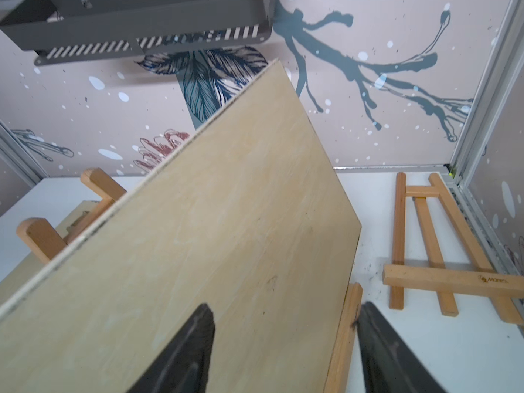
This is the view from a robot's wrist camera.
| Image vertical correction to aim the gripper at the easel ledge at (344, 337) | Down |
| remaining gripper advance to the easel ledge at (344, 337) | 13.8 centimetres |
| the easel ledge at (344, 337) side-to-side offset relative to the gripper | Right by 7.5 centimetres |
